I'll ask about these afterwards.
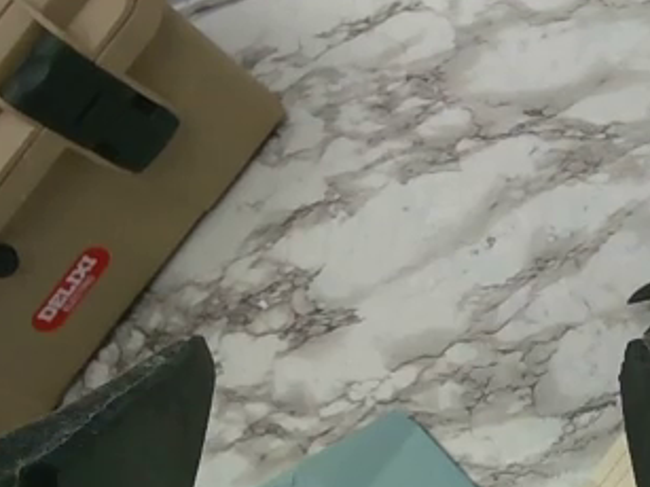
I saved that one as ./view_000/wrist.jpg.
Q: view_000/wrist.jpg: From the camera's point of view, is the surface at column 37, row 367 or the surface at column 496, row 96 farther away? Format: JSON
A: {"result": "surface at column 37, row 367"}
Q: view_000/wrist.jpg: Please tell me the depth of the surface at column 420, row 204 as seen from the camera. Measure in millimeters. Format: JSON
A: {"result_mm": 568}
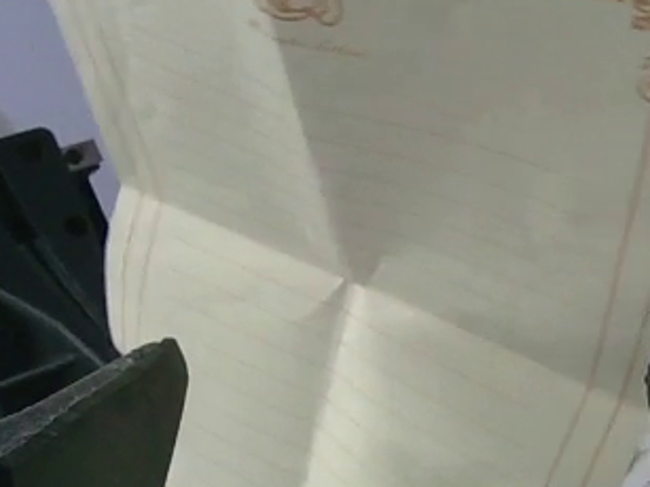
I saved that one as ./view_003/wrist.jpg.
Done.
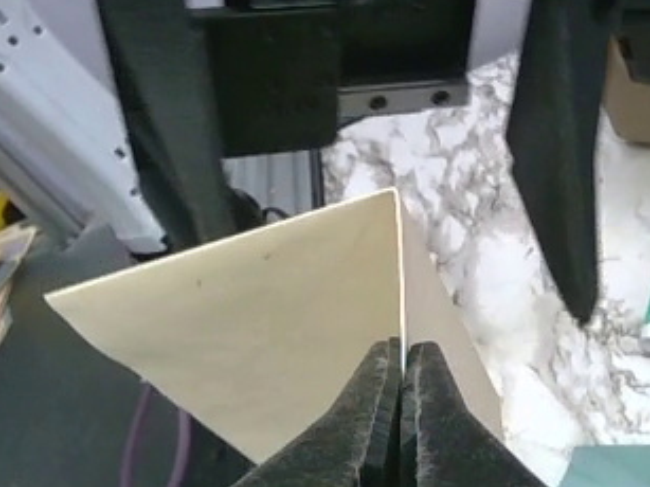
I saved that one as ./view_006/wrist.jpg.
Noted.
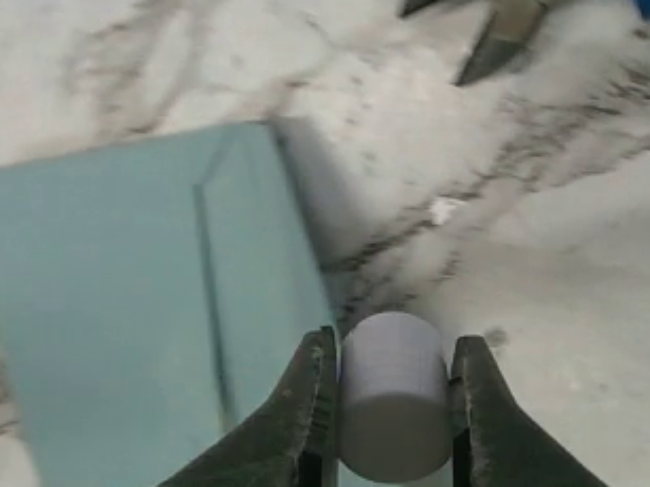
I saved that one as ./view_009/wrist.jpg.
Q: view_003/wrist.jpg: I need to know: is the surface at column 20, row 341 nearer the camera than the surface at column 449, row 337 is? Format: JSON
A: {"result": false}
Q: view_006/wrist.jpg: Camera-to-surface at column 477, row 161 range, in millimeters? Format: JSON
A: {"result_mm": 728}
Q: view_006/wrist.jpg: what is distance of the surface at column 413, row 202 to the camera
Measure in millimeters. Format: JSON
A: {"result_mm": 735}
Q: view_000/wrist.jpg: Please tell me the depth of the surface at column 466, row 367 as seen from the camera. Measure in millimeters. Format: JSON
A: {"result_mm": 500}
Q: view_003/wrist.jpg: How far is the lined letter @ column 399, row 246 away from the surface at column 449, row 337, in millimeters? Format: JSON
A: {"result_mm": 23}
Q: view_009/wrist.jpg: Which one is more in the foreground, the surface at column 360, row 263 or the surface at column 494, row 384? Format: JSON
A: {"result": "surface at column 494, row 384"}
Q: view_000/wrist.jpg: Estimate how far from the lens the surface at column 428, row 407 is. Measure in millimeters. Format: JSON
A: {"result_mm": 506}
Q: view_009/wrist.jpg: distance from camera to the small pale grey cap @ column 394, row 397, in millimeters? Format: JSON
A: {"result_mm": 123}
